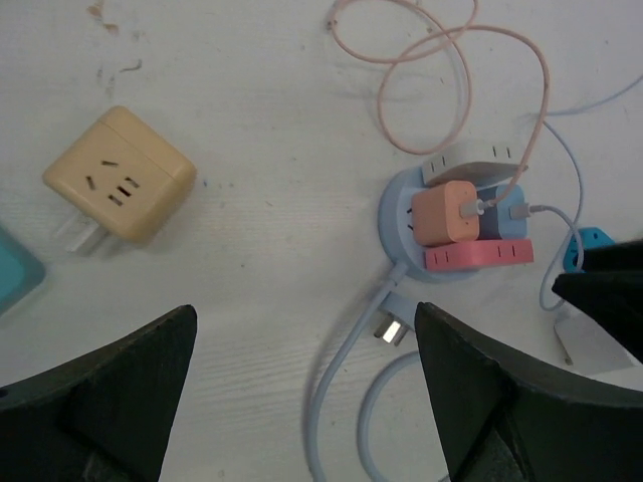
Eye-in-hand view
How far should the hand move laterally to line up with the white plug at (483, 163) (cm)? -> right 11.4
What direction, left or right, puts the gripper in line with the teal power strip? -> left
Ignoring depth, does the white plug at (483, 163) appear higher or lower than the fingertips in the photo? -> higher
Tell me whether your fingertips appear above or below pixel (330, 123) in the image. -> below
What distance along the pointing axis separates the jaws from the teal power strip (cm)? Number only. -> 4.9
